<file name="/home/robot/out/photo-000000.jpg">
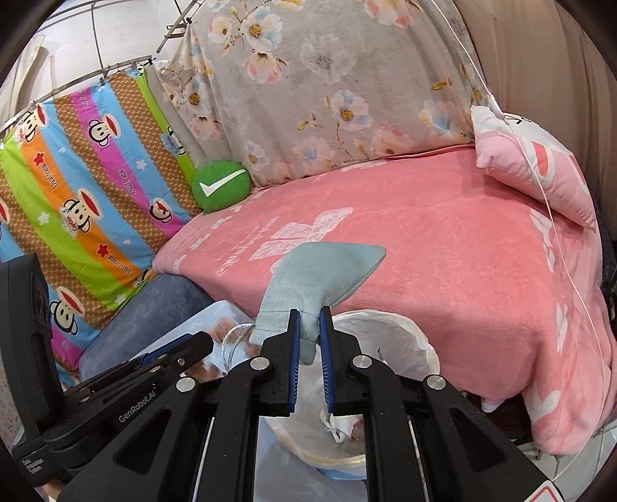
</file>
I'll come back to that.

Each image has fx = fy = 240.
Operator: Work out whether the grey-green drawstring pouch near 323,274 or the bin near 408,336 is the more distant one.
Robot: bin
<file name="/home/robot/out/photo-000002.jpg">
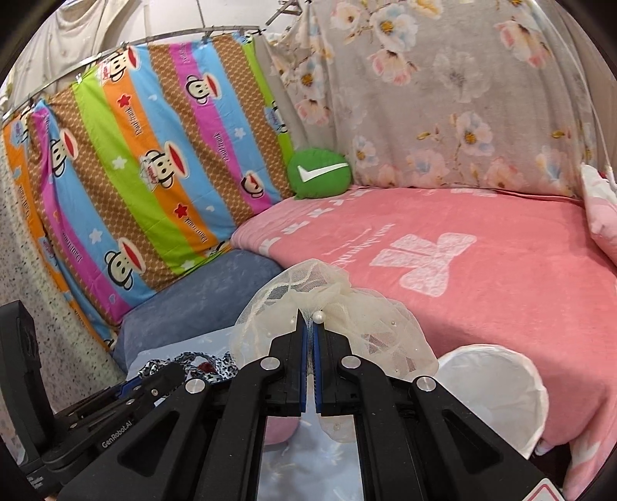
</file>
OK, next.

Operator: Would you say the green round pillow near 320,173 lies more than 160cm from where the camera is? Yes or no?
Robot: No.
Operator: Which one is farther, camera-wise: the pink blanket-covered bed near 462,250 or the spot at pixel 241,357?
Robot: pink blanket-covered bed near 462,250
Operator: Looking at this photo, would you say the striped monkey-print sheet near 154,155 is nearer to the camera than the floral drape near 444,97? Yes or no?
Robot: No.
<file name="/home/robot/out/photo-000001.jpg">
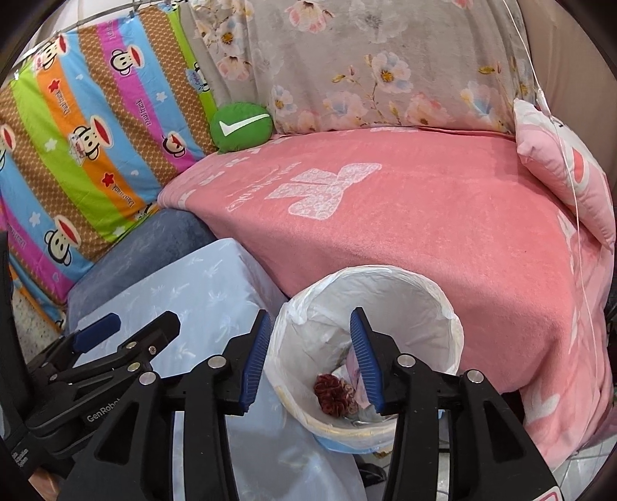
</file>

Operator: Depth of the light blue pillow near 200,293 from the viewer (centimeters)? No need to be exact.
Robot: 44
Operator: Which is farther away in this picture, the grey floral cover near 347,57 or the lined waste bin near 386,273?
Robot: grey floral cover
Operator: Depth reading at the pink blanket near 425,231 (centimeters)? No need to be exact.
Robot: 35
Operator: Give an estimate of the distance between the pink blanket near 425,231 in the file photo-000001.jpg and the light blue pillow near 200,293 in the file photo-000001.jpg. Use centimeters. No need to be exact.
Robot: 43
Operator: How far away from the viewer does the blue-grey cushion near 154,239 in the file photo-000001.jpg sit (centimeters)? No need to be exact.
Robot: 77
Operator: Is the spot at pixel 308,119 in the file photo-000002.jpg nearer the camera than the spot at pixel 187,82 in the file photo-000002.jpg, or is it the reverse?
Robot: spot at pixel 187,82 in the file photo-000002.jpg
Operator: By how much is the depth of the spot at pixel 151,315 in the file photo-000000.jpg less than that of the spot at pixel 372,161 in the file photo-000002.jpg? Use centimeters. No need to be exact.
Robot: 34
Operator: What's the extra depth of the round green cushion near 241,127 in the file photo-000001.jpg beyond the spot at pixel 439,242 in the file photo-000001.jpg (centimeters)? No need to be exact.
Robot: 78
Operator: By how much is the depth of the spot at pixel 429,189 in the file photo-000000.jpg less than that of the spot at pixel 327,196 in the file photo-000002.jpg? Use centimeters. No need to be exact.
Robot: 73
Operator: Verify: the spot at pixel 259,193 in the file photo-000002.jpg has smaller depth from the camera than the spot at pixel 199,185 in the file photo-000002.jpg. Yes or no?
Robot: No.
